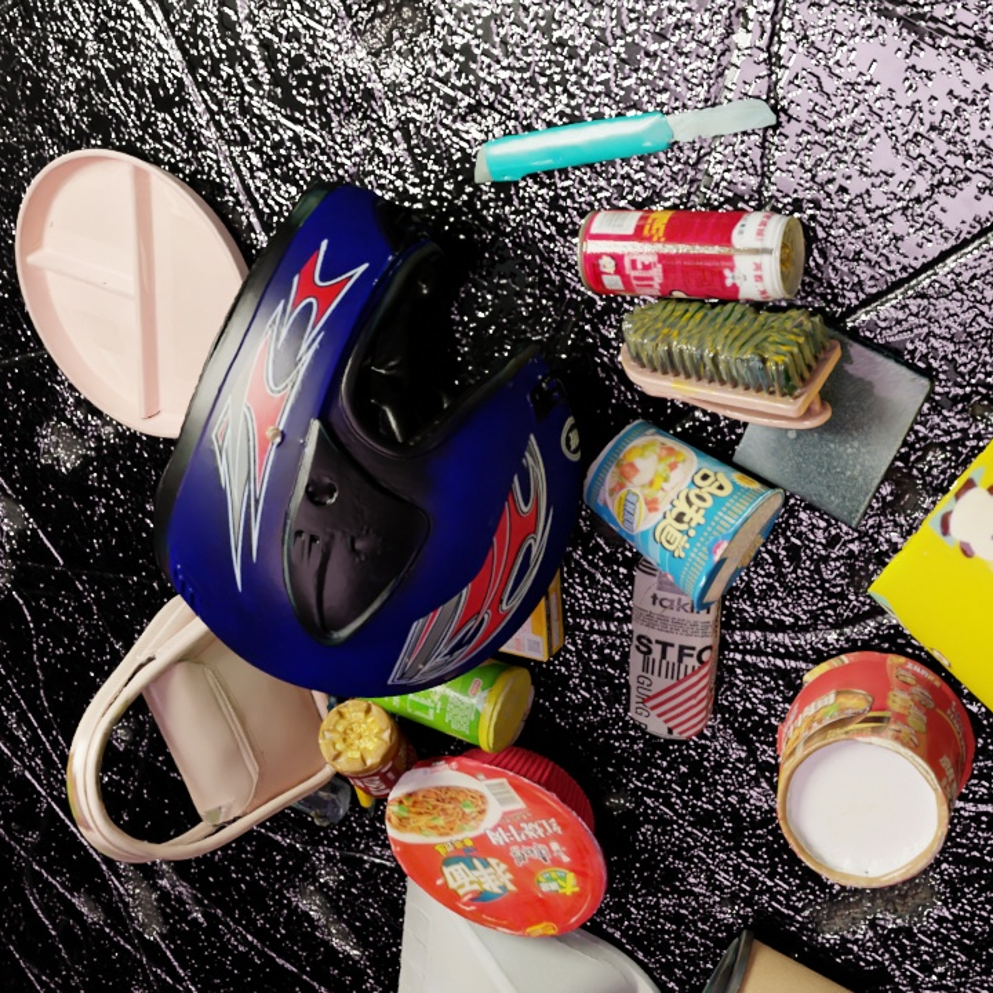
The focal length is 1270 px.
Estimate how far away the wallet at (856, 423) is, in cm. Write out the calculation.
Edge pixels: (871, 348), (792, 493)
Physical span parallel to the image plane ≈ 10.6 cm
Span in the image = √((871 - 792)² + (493 - 348)²) = 165 px
Depth = focal length · physical span / span in the image = 1270 · 10.6 / 165 = 81.6 cm
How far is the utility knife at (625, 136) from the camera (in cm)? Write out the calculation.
Edge pixels: (474, 166), (769, 105)
Physical span parallel to the image plane ≈ 18.9 cm
Span in the image = √((769 - 474)² + (166 - 105)²) = 301 px
Depth = focal length · physical span / span in the image = 1270 · 18.9 / 301 = 79.7 cm
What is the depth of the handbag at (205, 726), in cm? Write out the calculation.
Edge pixels: (254, 666), (121, 862)
Physical span parallel to the image plane ≈ 19.3 cm
Span in the image = √((254 - 121)² + (862 - 666)²) = 237 px
Depth = focal length · physical span / span in the image = 1270 · 19.3 / 237 = 103.4 cm
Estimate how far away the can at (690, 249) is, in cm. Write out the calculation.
Edge pixels: (577, 254), (805, 256)
Physical span parallel to the image plane ≈ 14.1 cm
Span in the image = √((805 - 577)² + (256 - 254)²) = 228 px
Depth = focal length · physical span / span in the image = 1270 · 14.1 / 228 = 78.5 cm
